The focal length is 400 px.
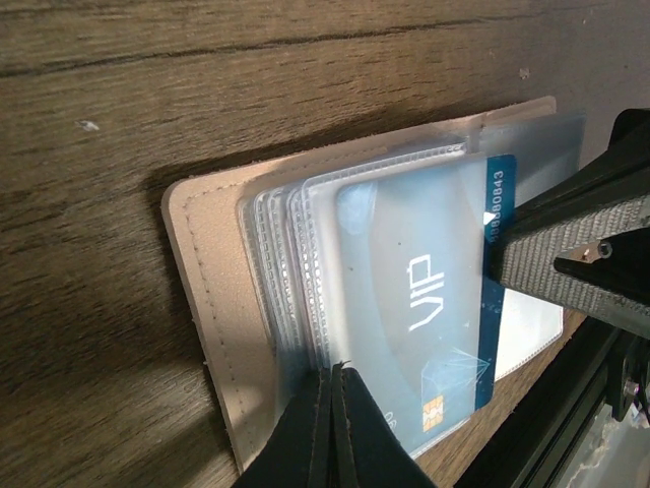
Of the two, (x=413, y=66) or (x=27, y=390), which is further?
(x=413, y=66)

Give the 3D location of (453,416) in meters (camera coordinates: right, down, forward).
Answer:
(0.039, 0.053, 0.124)

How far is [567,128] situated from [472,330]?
0.08 metres

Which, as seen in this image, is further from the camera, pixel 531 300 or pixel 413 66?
pixel 531 300

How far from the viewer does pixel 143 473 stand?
8.0cm

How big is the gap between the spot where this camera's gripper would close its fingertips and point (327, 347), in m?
0.01

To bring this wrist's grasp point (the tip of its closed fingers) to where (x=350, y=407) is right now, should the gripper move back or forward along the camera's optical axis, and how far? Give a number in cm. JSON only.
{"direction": "back", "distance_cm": 2.4}

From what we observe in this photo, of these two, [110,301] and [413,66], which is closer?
[110,301]

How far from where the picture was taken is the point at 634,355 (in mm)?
305

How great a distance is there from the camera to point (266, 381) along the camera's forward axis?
9.1 cm

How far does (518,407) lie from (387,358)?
0.17 m

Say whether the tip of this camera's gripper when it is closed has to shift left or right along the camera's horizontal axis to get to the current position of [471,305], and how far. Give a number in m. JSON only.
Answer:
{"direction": "right", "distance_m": 0.041}

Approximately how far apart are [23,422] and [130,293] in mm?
26

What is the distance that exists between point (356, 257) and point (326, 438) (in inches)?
1.54

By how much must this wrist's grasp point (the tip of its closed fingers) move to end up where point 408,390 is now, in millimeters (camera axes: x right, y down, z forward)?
(21, 5, 15)

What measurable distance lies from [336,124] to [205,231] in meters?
0.04

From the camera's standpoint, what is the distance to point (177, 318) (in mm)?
80

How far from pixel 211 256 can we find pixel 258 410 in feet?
0.13

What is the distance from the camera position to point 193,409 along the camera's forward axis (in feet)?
0.28

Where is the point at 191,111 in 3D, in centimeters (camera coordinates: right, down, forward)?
(-2.6, -2.6, 7.5)

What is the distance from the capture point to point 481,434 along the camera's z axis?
179mm

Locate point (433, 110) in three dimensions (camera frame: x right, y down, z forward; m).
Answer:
(0.032, -0.042, 0.121)

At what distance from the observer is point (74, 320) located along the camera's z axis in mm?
68

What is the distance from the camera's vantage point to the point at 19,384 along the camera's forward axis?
6.4cm

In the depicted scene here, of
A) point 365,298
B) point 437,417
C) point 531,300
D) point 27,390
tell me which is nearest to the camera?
point 27,390

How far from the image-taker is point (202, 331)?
80 millimetres

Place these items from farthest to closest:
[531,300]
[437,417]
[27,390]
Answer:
[531,300]
[437,417]
[27,390]
